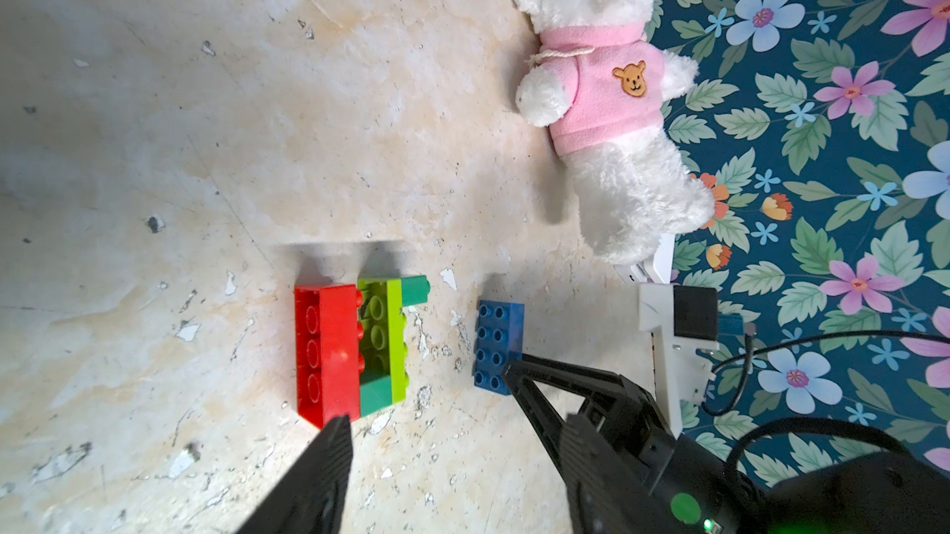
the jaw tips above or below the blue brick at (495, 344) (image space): below
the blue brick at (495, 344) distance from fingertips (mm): 192
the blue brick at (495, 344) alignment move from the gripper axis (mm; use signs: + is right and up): (25, -116)
